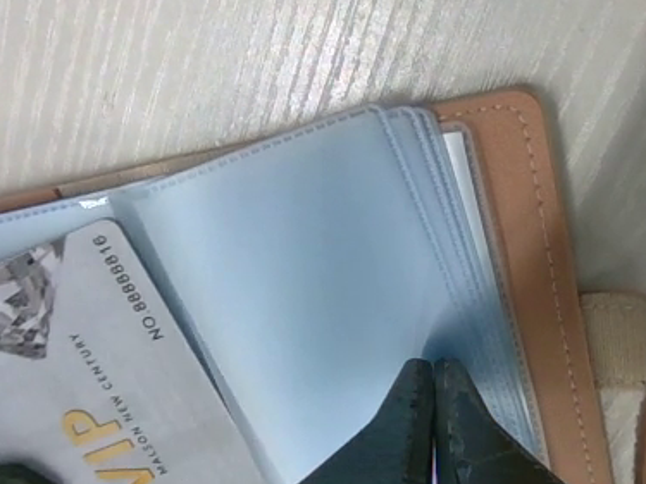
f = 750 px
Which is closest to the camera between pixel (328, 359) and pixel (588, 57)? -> Pixel (588, 57).
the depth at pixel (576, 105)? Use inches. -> ~5.0 inches.
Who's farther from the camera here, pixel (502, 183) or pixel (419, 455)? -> Pixel (502, 183).
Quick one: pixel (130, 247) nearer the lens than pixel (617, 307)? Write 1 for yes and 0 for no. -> 0
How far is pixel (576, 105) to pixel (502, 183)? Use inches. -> ~0.7 inches.
